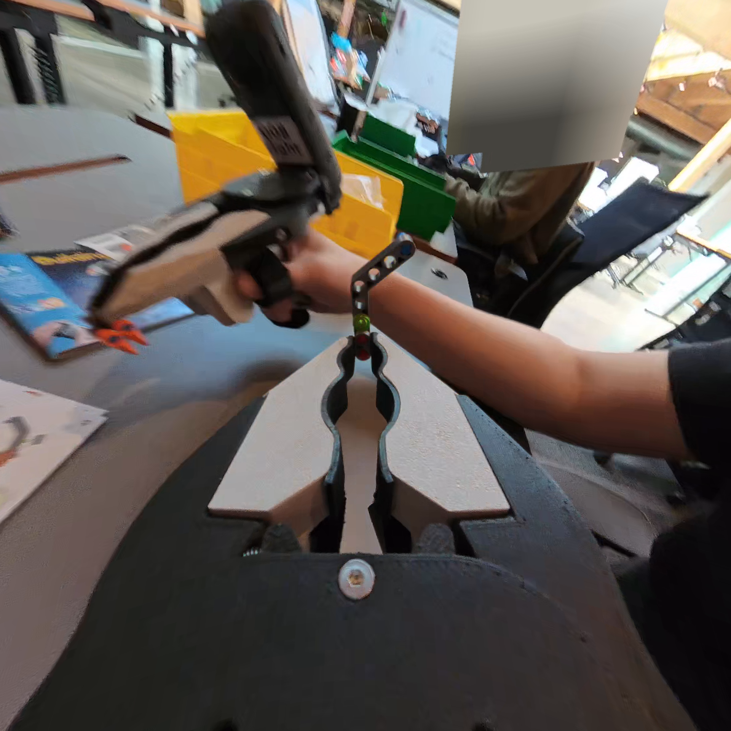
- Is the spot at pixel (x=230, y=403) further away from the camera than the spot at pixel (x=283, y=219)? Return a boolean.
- True
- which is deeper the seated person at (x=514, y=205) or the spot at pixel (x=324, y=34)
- The spot at pixel (x=324, y=34)
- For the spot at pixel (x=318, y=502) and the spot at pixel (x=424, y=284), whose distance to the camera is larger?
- The spot at pixel (x=424, y=284)
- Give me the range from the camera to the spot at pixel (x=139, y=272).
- 6.0 inches
